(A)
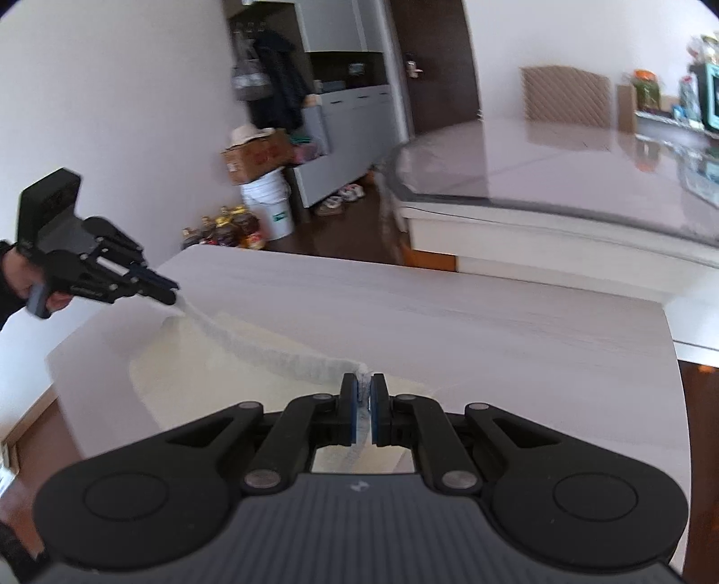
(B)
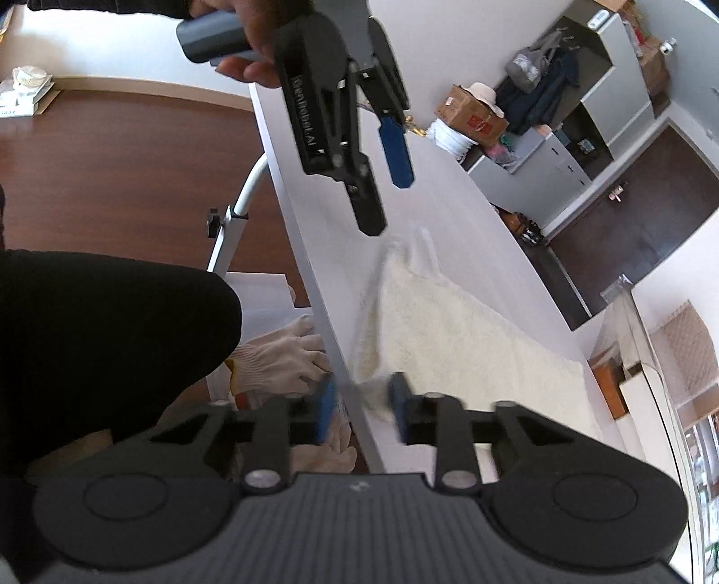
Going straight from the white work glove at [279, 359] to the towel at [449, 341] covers 0.287 m.
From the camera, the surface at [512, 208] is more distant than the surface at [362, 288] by 2.419 m.
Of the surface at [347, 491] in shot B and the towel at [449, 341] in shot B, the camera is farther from the towel at [449, 341] in shot B.
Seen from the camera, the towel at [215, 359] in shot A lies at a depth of 0.290 m.
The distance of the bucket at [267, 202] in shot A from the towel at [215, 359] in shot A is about 1.994 m.
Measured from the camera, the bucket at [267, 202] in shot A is 2.082 m away.
